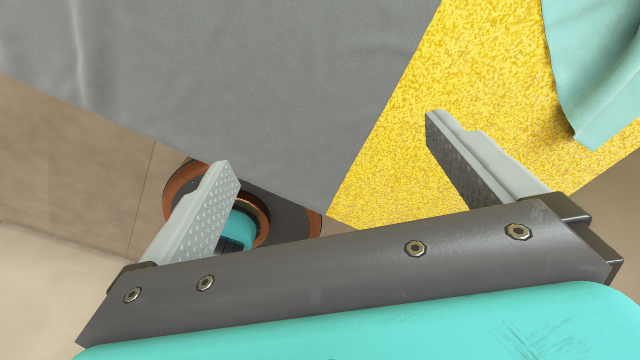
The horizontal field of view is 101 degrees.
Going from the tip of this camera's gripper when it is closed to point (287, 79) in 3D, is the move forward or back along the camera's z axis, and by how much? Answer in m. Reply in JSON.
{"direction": "forward", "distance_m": 0.246}

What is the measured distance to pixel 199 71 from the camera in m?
0.391

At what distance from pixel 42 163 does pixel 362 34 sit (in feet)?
5.840

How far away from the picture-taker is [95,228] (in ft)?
5.333

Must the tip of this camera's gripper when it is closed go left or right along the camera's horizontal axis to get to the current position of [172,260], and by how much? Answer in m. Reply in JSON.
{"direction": "left", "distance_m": 0.056}

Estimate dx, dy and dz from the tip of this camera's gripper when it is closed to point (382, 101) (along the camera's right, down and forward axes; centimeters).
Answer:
(9.5, -10.6, 26.3)

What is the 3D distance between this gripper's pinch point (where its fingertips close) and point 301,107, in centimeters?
28.9

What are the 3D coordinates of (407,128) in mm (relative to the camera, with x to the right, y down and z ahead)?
(145, -86, 443)

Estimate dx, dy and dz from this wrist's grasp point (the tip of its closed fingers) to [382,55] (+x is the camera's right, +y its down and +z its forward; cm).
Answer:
(8.6, -16.0, 22.6)

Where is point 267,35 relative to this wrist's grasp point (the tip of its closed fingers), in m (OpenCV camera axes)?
(-0.074, -0.181, 0.212)

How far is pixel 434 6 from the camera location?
1.126ft

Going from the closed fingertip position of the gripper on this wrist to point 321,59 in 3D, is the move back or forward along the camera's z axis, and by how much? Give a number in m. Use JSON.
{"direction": "forward", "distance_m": 0.229}

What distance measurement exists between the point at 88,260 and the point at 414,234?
223.7 cm

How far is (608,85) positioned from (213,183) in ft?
1.701

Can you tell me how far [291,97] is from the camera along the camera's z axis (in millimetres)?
413

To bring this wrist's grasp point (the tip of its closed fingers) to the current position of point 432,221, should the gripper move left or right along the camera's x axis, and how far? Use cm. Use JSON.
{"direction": "right", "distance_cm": 2.4}

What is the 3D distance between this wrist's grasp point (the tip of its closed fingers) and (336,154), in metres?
0.321

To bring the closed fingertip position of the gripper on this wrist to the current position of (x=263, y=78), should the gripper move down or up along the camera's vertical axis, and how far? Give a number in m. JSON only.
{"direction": "up", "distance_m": 0.135}

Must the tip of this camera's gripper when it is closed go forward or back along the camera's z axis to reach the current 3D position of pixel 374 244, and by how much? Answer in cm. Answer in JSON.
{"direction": "back", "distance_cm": 9.0}

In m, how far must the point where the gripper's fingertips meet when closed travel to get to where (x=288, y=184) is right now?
0.362
